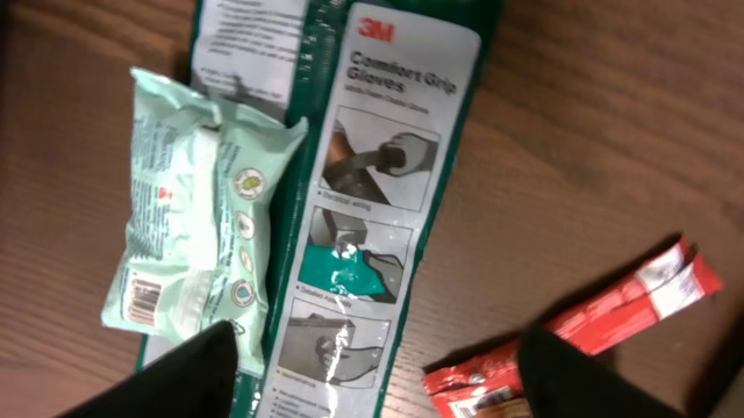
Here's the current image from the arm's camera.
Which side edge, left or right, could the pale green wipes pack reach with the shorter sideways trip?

Left

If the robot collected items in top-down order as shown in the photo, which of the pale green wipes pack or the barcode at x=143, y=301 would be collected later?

The barcode

